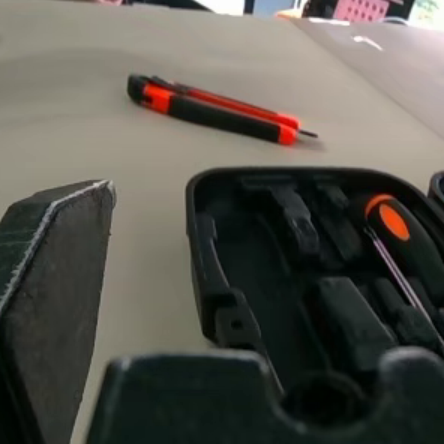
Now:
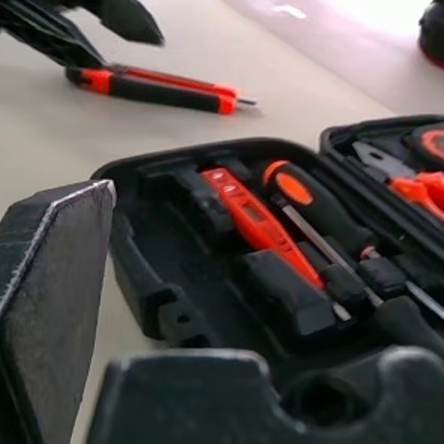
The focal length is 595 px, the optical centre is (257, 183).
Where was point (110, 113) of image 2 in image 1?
[168, 133]
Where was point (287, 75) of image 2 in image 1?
[357, 109]
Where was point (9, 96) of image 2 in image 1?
[71, 108]
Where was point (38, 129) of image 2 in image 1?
[93, 144]
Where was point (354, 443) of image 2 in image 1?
on the gripper
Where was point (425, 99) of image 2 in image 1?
out of view
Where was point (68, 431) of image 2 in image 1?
on the gripper
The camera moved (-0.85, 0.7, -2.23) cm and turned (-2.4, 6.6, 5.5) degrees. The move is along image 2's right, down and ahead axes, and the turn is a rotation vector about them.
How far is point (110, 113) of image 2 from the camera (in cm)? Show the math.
In image 1: (168, 133)
Lens distortion: small
Corrected for the turn = (168, 133) rotated by (2.4, -6.6, -5.5) degrees = (90, 119)
Shift in x = 90 - 110 = -20 px
Pixels from centre = 90 - 257 = -167 px
Depth = (focal length × move right - pixels from centre × move ahead) / shift = (595 × (-0.85) - (-167) × (-2.23)) / (-20) = (-505.75 - 372.41) / (-20) = -878.16 / (-20) = 43.9 cm
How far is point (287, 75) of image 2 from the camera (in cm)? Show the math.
In image 1: (357, 109)
Lens distortion: small
Corrected for the turn = (357, 109) rotated by (2.4, -6.6, -5.5) degrees = (279, 79)
Shift in x = 279 - 287 = -8 px, too small to triangulate
Estimated depth ≈ 59.8 cm
